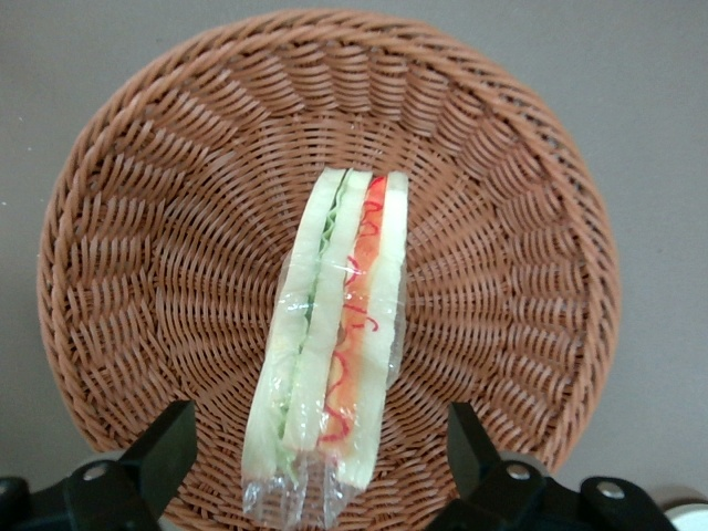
Horizontally in the photo, is the path from the sandwich at pixel (x=332, y=354) to the basket at pixel (x=167, y=221) to the right or to the left?
left
Which vertical direction in the frame gets the basket at pixel (x=167, y=221) over to the sandwich at pixel (x=332, y=354)?
down
Is the sandwich at pixel (x=332, y=354) at a larger or smaller distance from the camera than the basket at pixel (x=167, y=221)? Say farther or closer.
closer
